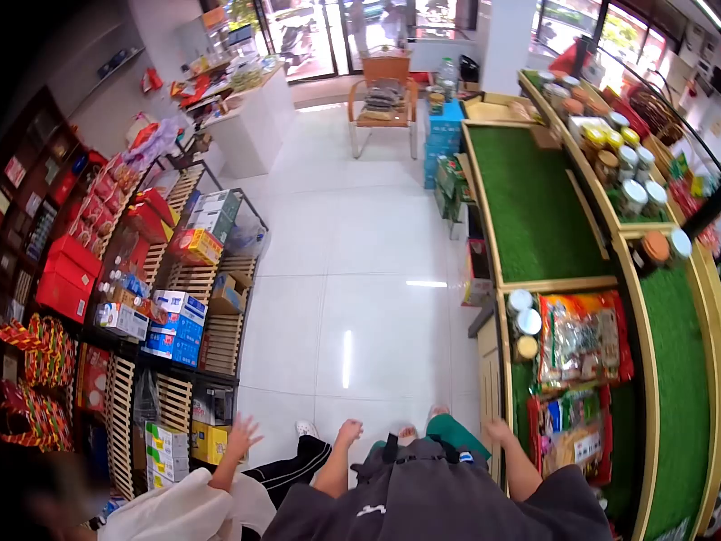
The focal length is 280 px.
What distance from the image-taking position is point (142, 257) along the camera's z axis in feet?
3.850

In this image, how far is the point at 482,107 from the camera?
166.5 centimetres

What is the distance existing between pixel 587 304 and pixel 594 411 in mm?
418

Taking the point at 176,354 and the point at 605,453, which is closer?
the point at 605,453

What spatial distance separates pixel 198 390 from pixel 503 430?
5.327 feet

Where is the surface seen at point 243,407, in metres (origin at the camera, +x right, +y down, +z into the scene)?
(-0.807, 0.887, 1.566)

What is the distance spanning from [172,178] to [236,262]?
852 mm

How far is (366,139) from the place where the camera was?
255.6 centimetres

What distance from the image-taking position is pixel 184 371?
1.169m

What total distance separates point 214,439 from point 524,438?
152.0cm

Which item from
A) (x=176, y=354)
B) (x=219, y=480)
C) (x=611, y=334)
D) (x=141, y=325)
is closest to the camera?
(x=219, y=480)

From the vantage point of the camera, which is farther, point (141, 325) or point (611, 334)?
point (141, 325)

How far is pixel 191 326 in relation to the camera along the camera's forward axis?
1214 millimetres

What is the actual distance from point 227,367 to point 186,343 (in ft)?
1.732

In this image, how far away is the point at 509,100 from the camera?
1.798 meters

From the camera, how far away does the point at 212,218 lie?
1.534 metres

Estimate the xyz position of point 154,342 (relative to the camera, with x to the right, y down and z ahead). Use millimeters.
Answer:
(-1046, 337, 1071)

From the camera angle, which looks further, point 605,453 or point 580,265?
point 580,265

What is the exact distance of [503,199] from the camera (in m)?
1.170

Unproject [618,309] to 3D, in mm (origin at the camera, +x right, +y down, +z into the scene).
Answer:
(1036, 146, 750)

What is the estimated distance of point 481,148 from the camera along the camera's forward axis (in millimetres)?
1325

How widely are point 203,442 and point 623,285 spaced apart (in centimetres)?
205.8

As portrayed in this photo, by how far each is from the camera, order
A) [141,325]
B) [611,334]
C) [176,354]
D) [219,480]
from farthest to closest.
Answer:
[176,354] > [141,325] > [611,334] > [219,480]
